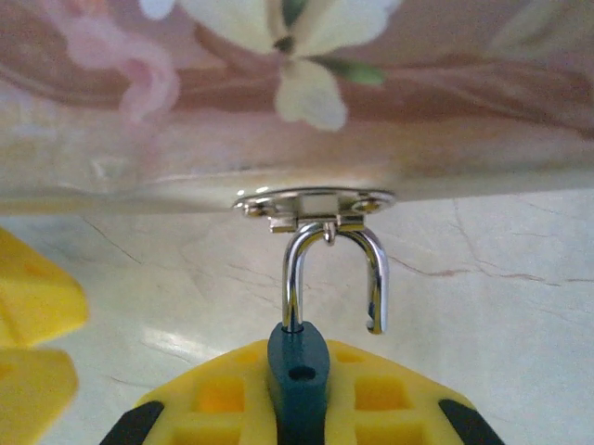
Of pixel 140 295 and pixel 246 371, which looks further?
pixel 140 295

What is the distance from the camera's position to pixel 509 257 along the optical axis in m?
0.12

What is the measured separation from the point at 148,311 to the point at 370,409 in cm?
10.0

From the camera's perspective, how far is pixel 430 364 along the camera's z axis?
0.403ft

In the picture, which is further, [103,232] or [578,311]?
[103,232]

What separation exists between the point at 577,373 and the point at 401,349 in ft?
0.18

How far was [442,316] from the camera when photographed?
0.12 meters

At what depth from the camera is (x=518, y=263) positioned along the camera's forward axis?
4.58 inches

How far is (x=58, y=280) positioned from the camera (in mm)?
99

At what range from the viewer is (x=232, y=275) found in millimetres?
134

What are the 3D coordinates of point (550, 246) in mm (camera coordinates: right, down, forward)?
(82, 7, 114)

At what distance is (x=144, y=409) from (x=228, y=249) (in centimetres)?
7.6

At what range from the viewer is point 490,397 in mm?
120

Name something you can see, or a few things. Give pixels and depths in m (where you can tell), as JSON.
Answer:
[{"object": "tiny blue padlock", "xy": [299, 372], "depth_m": 0.068}, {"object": "metal hasp", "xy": [313, 203]}]

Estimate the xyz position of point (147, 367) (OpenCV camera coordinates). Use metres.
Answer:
(-0.057, 0.057, 0.143)

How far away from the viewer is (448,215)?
0.12 metres

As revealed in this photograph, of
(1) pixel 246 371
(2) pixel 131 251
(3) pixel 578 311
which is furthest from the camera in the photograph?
(2) pixel 131 251
